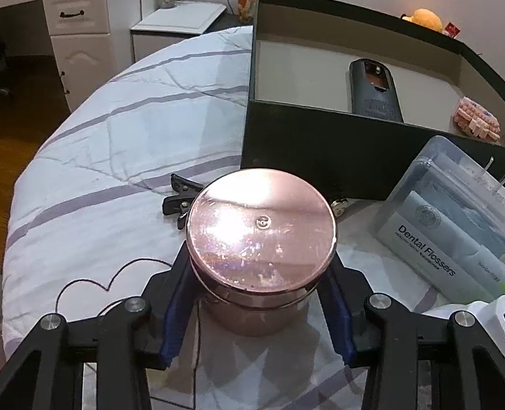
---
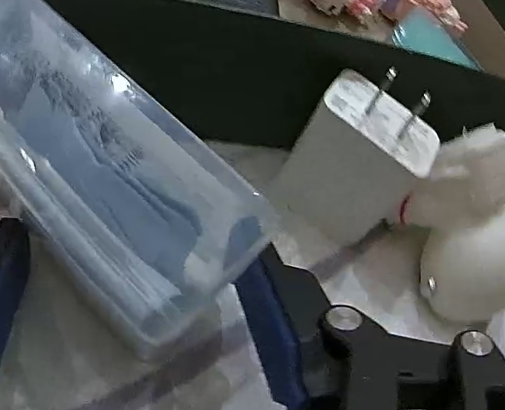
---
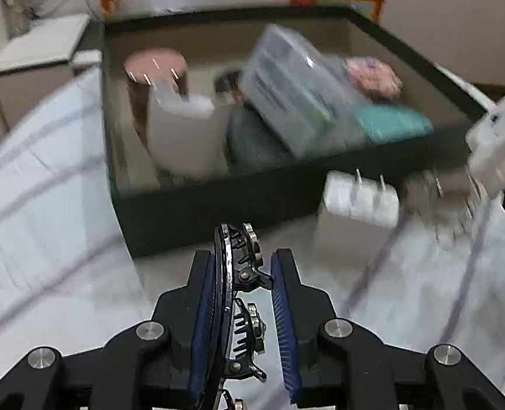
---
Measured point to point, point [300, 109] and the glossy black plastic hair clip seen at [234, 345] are 17 cm apart.
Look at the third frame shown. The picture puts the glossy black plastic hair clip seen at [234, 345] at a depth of 11 cm.
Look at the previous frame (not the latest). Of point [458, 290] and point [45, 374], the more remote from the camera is point [458, 290].
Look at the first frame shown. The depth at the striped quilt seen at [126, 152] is 16 cm.
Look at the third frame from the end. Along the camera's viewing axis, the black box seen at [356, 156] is 14 cm out.
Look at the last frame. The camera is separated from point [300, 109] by 23 cm.
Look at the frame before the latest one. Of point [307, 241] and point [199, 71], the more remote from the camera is point [307, 241].
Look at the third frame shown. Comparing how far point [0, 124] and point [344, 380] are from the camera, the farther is point [0, 124].
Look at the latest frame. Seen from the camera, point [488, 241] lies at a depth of 22 cm.
